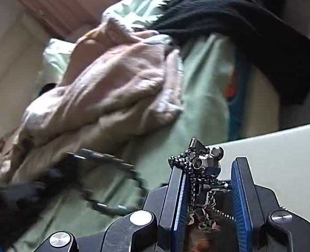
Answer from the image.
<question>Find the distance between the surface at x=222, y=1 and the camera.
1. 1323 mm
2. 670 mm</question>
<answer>2</answer>
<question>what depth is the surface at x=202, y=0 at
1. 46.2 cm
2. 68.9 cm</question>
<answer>2</answer>
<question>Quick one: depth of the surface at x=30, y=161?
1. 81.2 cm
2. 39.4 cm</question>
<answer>1</answer>
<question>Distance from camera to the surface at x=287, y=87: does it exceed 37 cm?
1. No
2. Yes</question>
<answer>2</answer>
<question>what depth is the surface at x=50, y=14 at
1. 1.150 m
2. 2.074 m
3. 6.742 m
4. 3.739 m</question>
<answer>2</answer>
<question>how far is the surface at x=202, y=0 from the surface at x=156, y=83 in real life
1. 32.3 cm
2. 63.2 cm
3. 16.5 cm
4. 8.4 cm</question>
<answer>1</answer>
